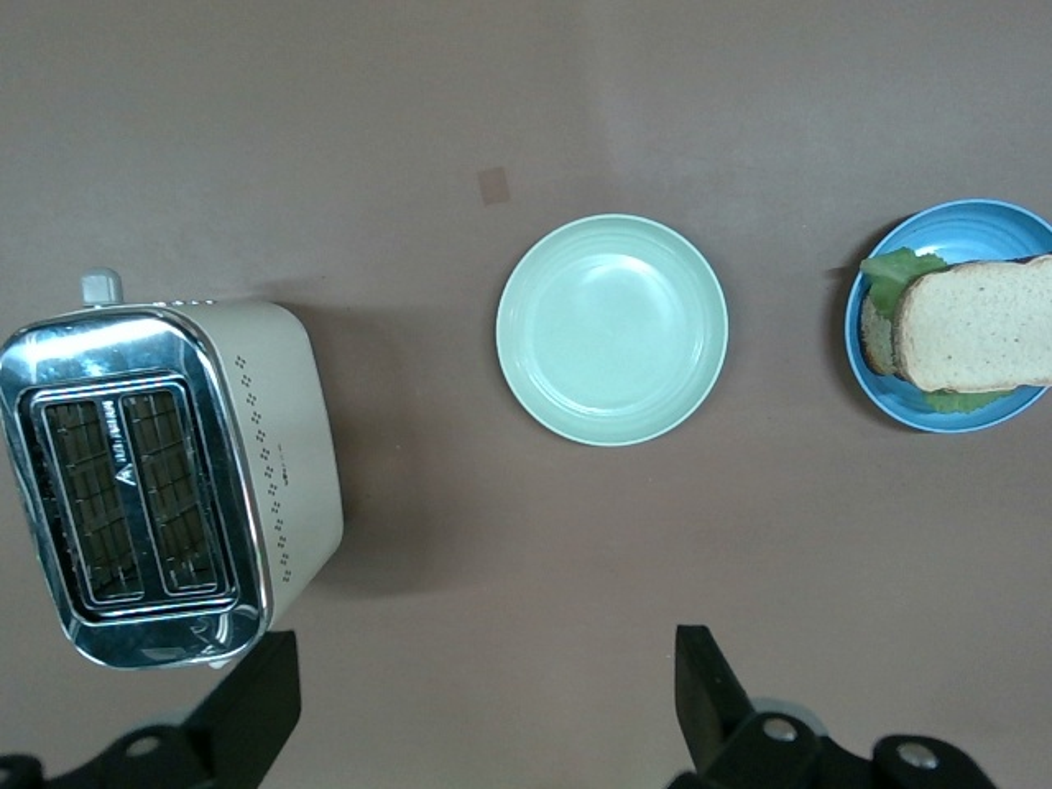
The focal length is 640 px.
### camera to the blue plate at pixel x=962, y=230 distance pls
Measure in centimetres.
54.3 centimetres

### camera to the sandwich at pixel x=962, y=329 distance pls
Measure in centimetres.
50.5 centimetres

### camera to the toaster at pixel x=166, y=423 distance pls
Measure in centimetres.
43.0 centimetres

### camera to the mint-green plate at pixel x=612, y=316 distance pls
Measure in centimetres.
56.0 centimetres

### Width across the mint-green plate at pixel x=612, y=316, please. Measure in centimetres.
19.9 centimetres

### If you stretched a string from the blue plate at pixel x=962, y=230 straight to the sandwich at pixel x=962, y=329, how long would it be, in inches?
4.0 inches

